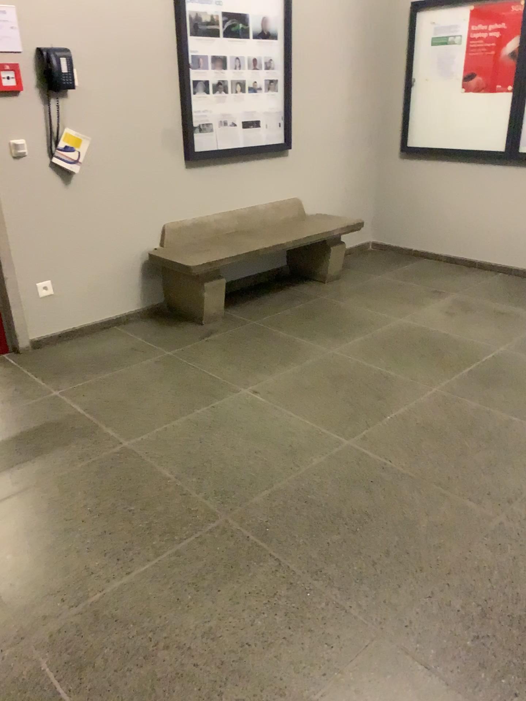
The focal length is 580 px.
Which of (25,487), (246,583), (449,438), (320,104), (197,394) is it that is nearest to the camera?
(246,583)

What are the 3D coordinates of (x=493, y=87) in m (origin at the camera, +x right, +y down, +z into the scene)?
(1.71, -1.89, 4.30)

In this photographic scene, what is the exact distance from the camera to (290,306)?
4113 millimetres

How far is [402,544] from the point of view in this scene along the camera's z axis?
1927mm

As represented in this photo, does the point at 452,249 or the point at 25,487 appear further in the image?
the point at 452,249

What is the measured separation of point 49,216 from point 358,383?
6.57 feet

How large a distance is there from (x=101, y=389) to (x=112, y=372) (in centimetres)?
20

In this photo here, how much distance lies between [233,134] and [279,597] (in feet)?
10.7

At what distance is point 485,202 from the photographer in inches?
181

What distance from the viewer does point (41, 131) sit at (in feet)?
10.5

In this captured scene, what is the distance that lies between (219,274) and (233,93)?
4.14 feet

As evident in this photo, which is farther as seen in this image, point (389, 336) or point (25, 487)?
point (389, 336)

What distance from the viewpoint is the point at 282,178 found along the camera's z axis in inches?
179

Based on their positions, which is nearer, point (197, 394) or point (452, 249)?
point (197, 394)

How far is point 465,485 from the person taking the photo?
222cm

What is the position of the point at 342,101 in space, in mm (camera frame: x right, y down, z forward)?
(651, -1951, 4703)

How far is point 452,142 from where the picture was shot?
465cm

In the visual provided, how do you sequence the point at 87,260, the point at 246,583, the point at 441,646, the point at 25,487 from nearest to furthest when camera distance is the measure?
the point at 441,646 < the point at 246,583 < the point at 25,487 < the point at 87,260

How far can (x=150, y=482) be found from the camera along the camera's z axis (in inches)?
89.7

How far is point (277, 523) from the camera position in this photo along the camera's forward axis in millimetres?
2047

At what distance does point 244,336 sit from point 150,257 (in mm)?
859

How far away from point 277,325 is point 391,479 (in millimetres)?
1708

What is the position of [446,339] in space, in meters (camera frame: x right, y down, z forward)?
(1.12, -0.02, 3.52)
